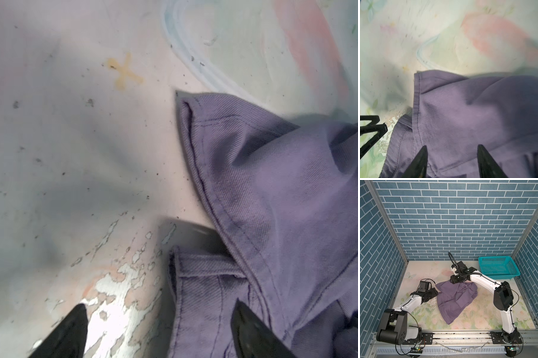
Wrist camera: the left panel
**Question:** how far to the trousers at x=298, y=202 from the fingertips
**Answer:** The fingertips are 147 mm from the trousers at x=298, y=202.

